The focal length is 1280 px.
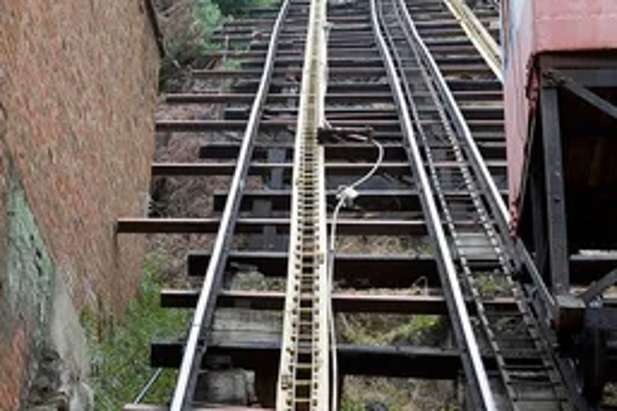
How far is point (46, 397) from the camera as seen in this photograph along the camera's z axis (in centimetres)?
673

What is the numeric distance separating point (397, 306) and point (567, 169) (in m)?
1.18

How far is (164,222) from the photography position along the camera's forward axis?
29.3 ft

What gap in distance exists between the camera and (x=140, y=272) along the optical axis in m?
10.1

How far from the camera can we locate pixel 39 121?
7.37 metres

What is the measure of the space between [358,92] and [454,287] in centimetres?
635

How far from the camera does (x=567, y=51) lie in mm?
6065

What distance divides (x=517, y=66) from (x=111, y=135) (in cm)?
330

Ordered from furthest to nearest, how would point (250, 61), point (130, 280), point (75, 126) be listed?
1. point (250, 61)
2. point (130, 280)
3. point (75, 126)

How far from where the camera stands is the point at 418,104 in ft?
41.0

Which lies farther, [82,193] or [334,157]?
[334,157]

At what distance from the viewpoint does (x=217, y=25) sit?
17651mm

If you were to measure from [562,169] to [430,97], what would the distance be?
238 inches

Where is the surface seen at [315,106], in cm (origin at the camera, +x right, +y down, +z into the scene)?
(7, -93, 1212)

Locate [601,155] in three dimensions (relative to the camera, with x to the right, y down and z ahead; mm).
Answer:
(1553, -267, 6785)

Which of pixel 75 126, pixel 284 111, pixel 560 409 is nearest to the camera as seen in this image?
pixel 560 409

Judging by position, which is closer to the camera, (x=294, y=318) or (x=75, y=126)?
(x=294, y=318)

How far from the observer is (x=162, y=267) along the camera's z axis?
10.7 metres

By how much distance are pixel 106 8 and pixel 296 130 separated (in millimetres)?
2300

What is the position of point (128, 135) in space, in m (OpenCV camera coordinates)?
(-1.39, -0.54, 9.95)

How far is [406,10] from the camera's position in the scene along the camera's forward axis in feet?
64.0

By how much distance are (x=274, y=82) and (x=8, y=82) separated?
7342mm

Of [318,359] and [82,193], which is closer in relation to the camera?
[318,359]
